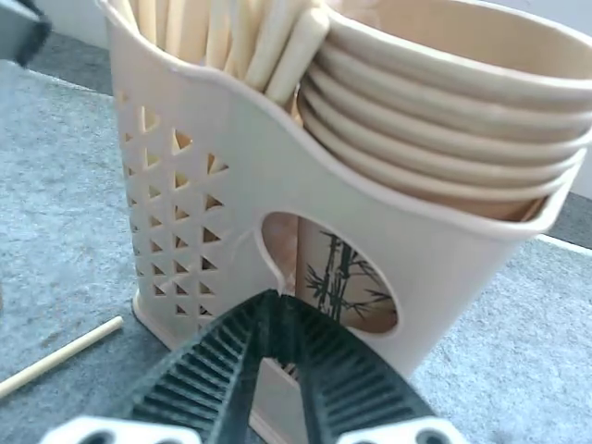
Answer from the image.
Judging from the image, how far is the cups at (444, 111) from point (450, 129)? About 0.4 cm.
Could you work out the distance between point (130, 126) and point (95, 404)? 12.9 cm
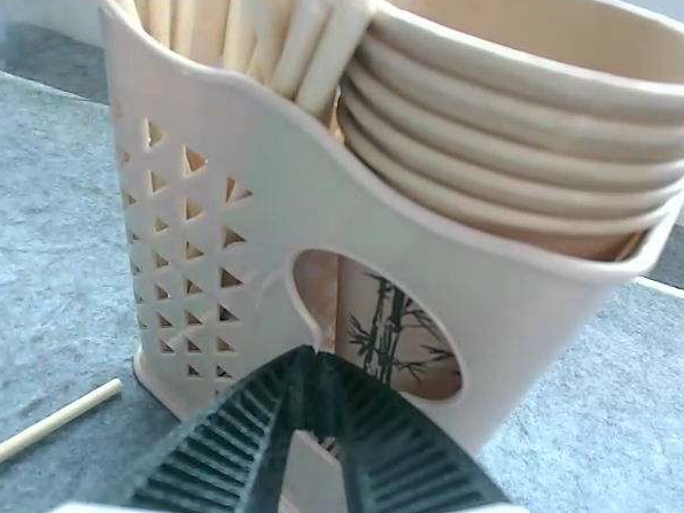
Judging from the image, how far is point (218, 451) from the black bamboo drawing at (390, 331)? About 5.0 cm.
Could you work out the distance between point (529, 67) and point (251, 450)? 7.1 cm
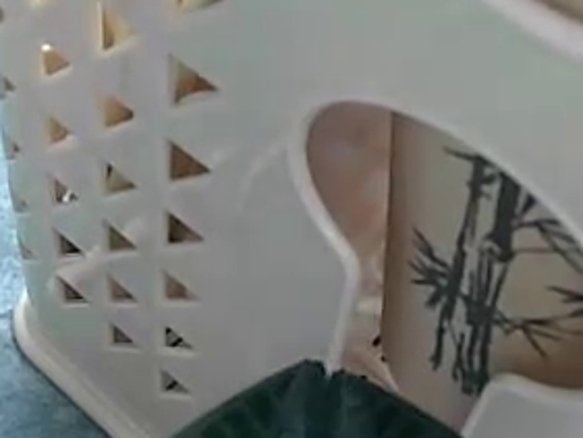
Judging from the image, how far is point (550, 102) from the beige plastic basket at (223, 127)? About 5.6 cm.
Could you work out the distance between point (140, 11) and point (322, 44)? 3.4 cm
